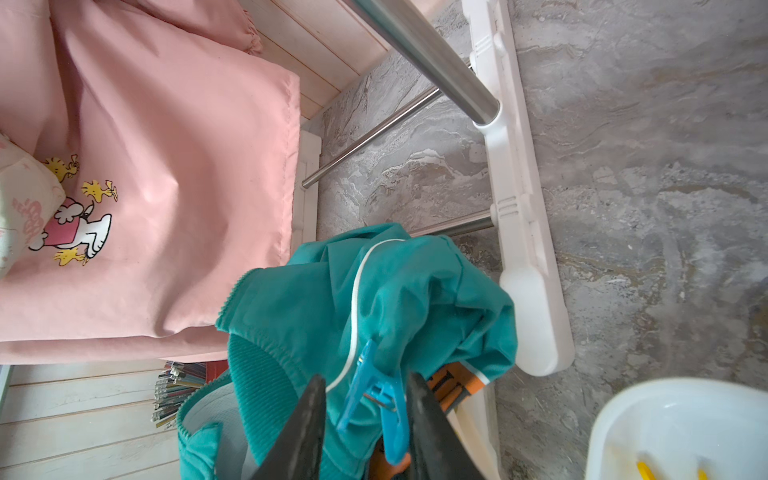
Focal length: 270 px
1. What distance lies between the teal jacket and the tips of the gripper? (in centimeters) Tell me briefly.
7.5cm away.
